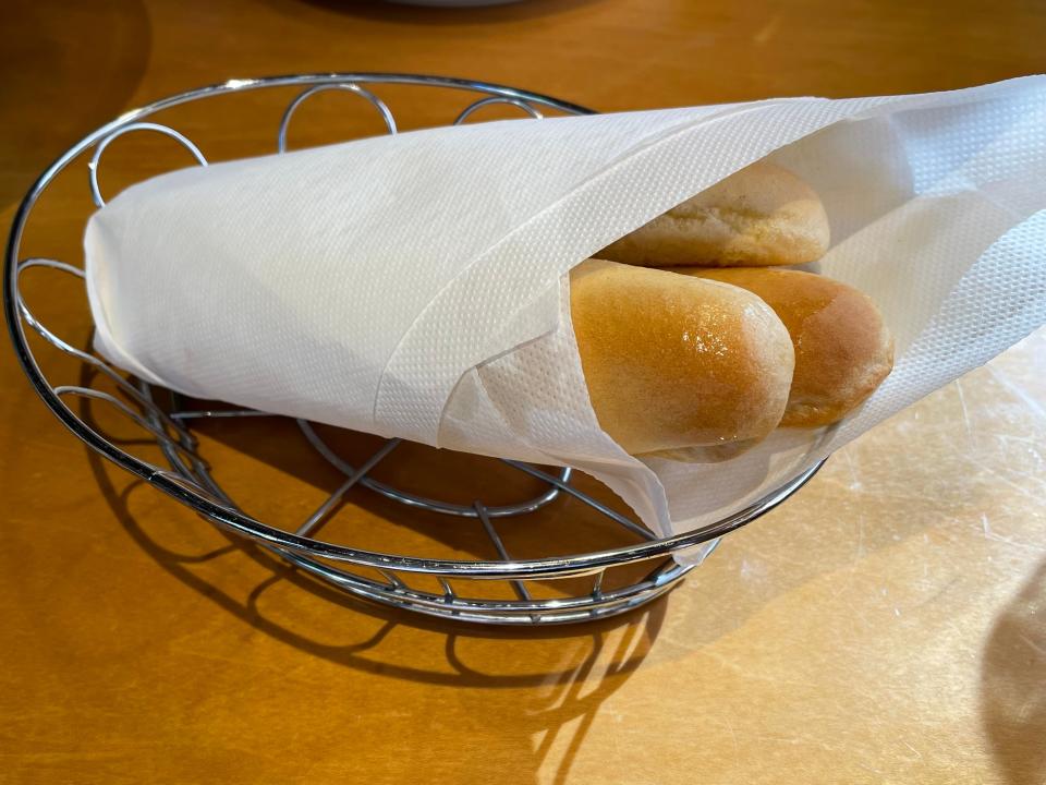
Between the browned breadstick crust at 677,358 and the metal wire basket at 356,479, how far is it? 117 millimeters
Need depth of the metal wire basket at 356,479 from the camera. 410 millimeters
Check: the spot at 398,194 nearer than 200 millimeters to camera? no
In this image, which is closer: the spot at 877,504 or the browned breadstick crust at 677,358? the browned breadstick crust at 677,358
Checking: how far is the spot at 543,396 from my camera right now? 348 millimeters
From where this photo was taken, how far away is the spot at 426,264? 361 millimeters
